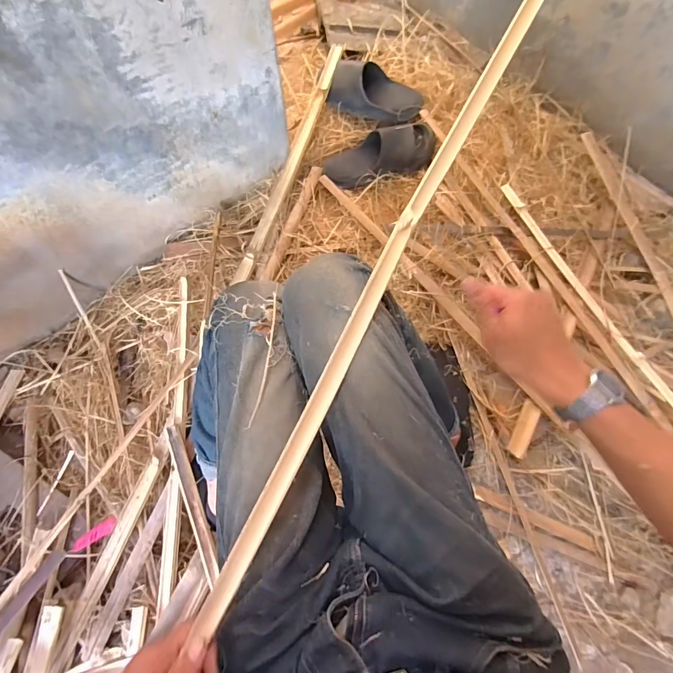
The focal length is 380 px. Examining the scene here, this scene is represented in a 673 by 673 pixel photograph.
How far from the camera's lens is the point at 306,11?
120.0cm

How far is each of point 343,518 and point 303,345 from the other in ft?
0.741

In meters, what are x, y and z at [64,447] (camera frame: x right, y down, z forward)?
(-0.594, 0.240, 0.828)

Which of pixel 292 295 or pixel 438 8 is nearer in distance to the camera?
pixel 292 295

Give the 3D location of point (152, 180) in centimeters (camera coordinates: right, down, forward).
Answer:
(-37.0, -31.4, 73.5)

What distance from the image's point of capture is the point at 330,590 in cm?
41.7

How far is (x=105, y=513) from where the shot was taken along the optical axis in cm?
78.3

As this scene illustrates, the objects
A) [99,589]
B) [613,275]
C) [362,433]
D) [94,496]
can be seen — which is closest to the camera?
[362,433]

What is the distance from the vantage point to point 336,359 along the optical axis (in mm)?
418

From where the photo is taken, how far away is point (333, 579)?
0.421 m

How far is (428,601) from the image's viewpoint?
38.9 centimetres

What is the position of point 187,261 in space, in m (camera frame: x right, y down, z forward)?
(-0.351, -0.178, 0.878)

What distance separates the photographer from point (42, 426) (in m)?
0.829

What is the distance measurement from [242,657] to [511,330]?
416 millimetres

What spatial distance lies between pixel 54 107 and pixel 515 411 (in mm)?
928

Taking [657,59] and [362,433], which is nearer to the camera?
[362,433]

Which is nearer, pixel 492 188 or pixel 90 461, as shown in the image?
pixel 90 461

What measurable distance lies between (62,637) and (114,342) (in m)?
0.542

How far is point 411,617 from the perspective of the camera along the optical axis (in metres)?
0.390

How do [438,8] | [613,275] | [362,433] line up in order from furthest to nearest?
[438,8]
[613,275]
[362,433]

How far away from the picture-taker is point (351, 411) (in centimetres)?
41.8

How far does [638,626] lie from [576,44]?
1.233m

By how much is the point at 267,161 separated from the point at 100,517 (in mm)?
851
